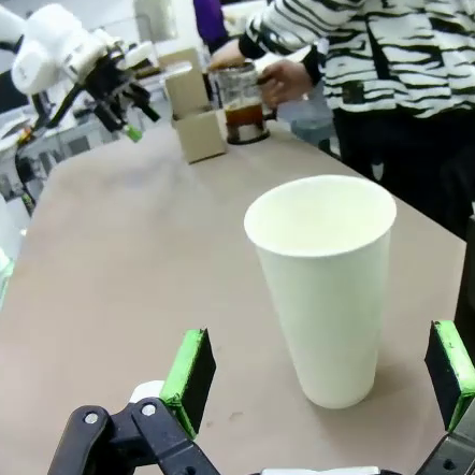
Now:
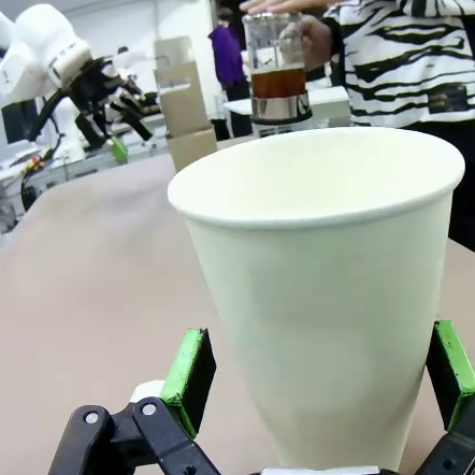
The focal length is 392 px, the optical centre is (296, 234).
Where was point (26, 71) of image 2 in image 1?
[42, 67]
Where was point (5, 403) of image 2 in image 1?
[80, 358]
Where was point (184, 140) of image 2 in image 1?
[190, 122]
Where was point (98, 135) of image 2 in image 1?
[116, 123]
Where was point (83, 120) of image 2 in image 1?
[102, 111]
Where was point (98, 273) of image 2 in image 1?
[132, 245]
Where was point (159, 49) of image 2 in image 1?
[139, 8]
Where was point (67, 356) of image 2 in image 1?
[125, 315]
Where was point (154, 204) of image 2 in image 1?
[164, 179]
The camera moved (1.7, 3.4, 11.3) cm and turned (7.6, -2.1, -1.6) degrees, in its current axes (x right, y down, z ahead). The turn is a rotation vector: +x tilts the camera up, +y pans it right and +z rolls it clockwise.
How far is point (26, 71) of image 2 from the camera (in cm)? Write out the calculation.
Same point in image 1: (42, 67)
Lens distortion: too large to triangulate
Depth by eye ≈ 50.3 cm
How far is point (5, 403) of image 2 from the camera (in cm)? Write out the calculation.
Same point in image 1: (80, 358)
Lens distortion: too large to triangulate
Depth by eye ≈ 23.6 cm
